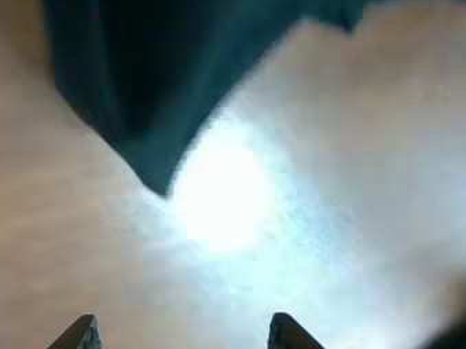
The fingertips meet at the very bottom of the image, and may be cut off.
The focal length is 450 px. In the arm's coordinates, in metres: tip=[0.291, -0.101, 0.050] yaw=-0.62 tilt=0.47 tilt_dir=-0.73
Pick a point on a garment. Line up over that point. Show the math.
Garment: pixel (173, 4)
Where the gripper would land: (98, 199)
Offset right in the picture: about 0.021 m
Offset up in the picture: about 0.060 m
Picture right, in the arm's axes = (cos(yaw), sin(yaw)) = (cos(-0.62), sin(-0.62)) = (0.814, -0.581)
Picture up, in the arm's axes = (-sin(yaw), cos(yaw)) = (0.581, 0.814)
Move = offset right * picture right + offset up * picture up = 0.021 * (0.814, -0.581) + 0.060 * (0.581, 0.814) = (0.052, 0.037) m
Goal = tip + move = (0.291, -0.101) + (0.052, 0.037) = (0.343, -0.064) m
Length of the move = sqrt(0.052^2 + 0.037^2) = 0.064 m
Lined up already (within 0.02 m)? 0.064 >= 0.02, so no
